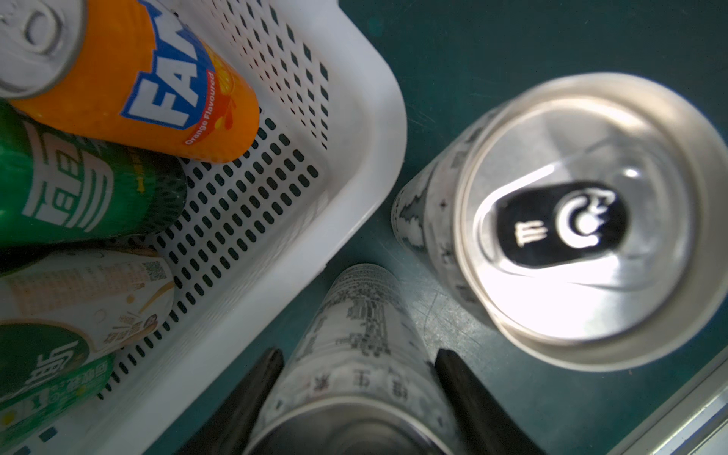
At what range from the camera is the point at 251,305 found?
0.094m

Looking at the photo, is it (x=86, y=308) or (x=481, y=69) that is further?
(x=481, y=69)

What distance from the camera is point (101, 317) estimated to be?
5.44 inches

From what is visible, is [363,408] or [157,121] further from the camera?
[157,121]

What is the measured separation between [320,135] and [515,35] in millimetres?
162

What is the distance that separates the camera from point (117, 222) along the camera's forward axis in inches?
5.72

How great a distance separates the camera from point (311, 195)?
0.632 ft

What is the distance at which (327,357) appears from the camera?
6.6 cm

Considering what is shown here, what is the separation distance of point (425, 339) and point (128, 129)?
211 millimetres

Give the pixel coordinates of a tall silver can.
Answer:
(362,299)

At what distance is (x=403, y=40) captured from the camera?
7.57 inches

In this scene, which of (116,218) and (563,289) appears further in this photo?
(116,218)

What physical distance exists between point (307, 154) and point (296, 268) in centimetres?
11.8

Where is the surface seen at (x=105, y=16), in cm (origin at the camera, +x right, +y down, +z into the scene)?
(-8.6, -6.4, 8.5)

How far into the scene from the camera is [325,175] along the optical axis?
19.0 centimetres

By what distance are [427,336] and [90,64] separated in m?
0.222

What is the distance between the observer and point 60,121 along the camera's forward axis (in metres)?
0.094

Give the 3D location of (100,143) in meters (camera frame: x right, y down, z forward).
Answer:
(-0.137, -0.038, 0.134)
